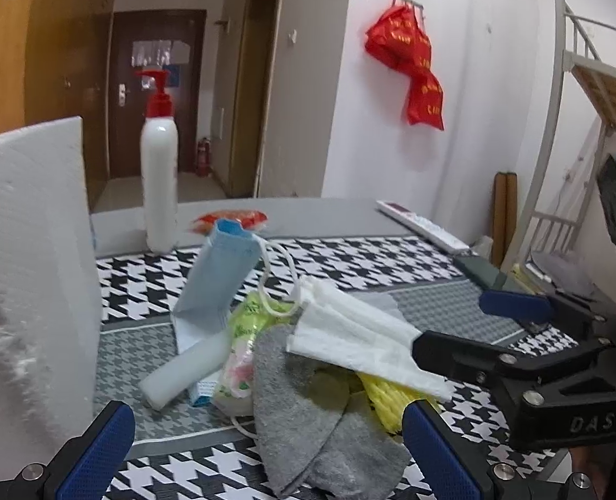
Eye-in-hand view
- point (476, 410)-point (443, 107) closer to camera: Point (476, 410).
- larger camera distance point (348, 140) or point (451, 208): Point (451, 208).
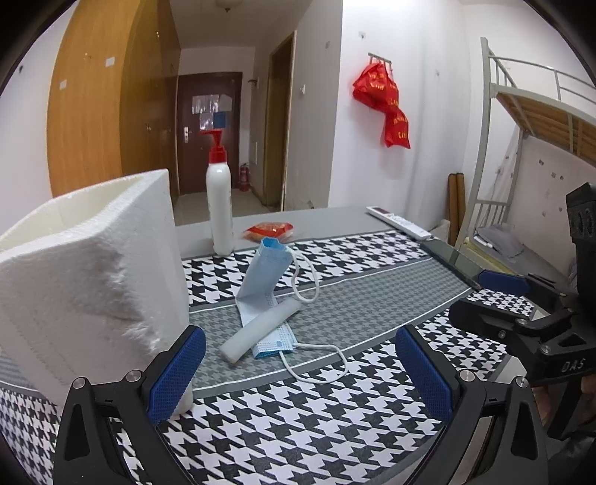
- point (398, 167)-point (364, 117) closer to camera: Point (364, 117).
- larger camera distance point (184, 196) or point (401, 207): Point (184, 196).
